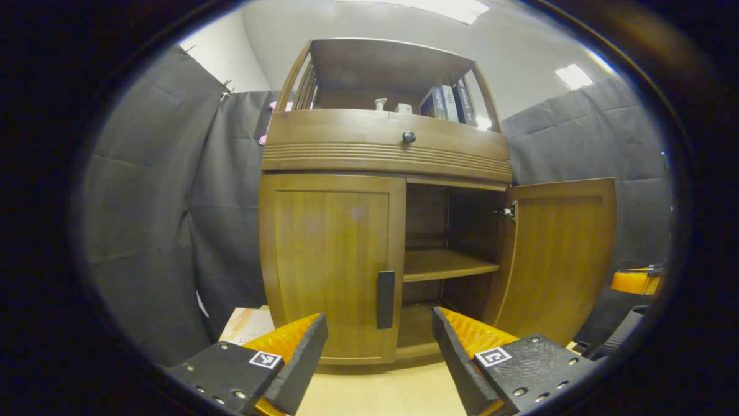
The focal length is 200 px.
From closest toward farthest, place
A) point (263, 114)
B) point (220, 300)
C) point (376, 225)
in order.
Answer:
point (376, 225) < point (220, 300) < point (263, 114)

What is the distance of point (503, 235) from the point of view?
425 millimetres

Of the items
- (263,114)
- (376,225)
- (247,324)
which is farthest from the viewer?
(263,114)

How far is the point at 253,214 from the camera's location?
32.28 inches

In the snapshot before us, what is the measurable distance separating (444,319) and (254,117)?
120.9cm

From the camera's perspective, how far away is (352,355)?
1.182 ft

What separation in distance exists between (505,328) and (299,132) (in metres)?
0.733

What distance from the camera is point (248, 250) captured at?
78.8cm

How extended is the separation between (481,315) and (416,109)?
91.0 centimetres

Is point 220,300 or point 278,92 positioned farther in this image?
point 278,92

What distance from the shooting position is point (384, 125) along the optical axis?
1.257 feet

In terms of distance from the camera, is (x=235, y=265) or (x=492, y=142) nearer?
(x=492, y=142)

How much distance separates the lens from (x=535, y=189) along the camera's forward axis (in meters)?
0.327

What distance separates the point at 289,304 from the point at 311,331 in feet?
0.972

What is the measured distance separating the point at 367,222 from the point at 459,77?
757mm

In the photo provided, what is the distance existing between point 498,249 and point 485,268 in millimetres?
77

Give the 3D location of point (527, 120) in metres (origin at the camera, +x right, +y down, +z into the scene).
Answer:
(0.944, -0.620, 0.796)

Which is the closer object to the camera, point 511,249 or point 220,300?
point 511,249

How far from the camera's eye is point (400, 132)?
386mm

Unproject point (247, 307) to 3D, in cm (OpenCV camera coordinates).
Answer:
(-62.0, 55.3, 73.7)

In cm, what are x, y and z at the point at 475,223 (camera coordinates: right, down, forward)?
(33.7, 5.4, 57.0)

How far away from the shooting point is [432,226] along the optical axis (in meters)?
0.770

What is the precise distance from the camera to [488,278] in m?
0.464
